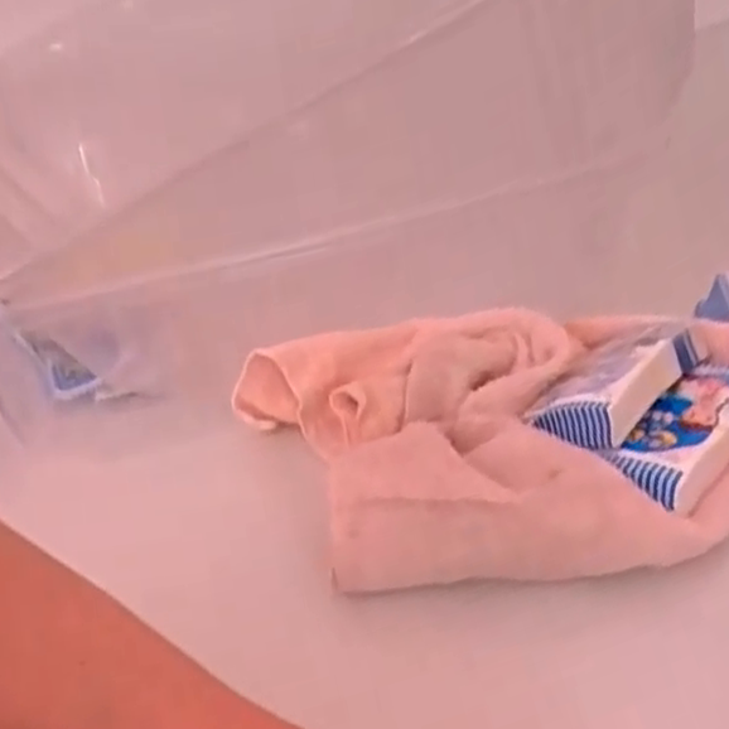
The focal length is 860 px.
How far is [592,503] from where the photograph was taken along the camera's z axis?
0.393 metres

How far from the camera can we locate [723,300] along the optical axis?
1.732 feet

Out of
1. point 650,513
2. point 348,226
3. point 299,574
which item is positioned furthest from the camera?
point 299,574

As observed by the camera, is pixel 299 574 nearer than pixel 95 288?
No

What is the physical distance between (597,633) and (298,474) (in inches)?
7.36

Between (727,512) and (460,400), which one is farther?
(460,400)

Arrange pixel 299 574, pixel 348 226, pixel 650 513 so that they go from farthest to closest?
1. pixel 299 574
2. pixel 348 226
3. pixel 650 513

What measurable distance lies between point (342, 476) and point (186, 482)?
0.392 feet

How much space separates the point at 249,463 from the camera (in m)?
0.501

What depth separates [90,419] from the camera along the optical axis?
54.7 centimetres

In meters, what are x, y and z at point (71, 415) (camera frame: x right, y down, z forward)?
(-0.185, 0.033, 0.549)

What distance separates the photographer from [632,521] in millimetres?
390

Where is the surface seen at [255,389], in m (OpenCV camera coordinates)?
(-0.063, 0.015, 0.501)

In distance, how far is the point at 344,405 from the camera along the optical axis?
493 millimetres

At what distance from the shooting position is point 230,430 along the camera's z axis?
1.653ft

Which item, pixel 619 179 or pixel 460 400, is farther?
pixel 619 179

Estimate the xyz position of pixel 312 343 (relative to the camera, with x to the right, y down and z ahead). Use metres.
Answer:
(-0.030, -0.011, 0.498)

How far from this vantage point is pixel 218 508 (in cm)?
50.3

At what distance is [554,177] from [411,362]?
0.451 ft

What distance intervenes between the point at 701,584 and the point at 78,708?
30.9 cm

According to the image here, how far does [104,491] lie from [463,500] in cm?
22.7

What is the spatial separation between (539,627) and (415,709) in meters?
0.080

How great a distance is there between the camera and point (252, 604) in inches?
19.90
